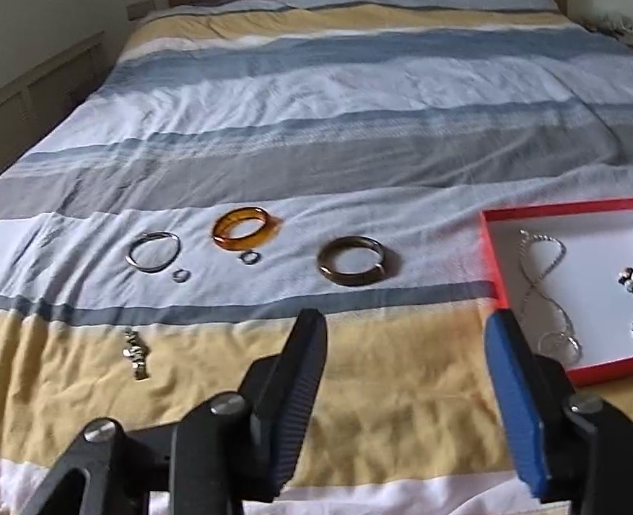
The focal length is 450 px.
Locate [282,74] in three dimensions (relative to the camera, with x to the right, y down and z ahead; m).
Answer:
(-0.096, -0.445, 1.028)

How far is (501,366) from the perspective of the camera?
103mm

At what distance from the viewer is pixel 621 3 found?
4.989 feet

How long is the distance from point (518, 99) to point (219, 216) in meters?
0.577

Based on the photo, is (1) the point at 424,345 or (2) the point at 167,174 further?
(2) the point at 167,174

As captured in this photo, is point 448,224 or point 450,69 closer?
point 448,224

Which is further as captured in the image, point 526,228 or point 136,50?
point 136,50

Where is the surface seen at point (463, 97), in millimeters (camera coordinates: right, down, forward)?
(272, -303, 767)

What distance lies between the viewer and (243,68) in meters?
1.117

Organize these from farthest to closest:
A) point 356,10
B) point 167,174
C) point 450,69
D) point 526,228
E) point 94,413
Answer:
point 356,10, point 450,69, point 167,174, point 526,228, point 94,413

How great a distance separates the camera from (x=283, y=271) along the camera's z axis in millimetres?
475

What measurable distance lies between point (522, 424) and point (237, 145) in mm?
709

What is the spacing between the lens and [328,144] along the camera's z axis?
68.4 cm

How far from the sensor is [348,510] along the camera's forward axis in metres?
0.267

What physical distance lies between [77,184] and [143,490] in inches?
30.05

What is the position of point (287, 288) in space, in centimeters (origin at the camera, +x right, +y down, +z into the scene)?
(-3.0, 3.2, 45.6)

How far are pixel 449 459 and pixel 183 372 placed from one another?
0.239 meters

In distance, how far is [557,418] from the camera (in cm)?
7.6

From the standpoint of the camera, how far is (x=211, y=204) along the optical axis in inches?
23.52

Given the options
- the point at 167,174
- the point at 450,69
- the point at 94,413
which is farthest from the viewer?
the point at 450,69

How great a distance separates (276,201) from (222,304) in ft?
0.586

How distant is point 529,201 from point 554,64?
632 mm

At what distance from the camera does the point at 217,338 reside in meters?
0.416
